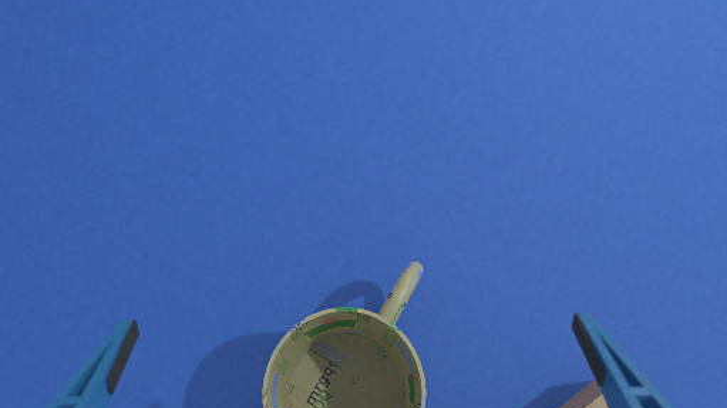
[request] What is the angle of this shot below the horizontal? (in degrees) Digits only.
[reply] 72
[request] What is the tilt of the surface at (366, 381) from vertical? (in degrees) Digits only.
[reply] 90
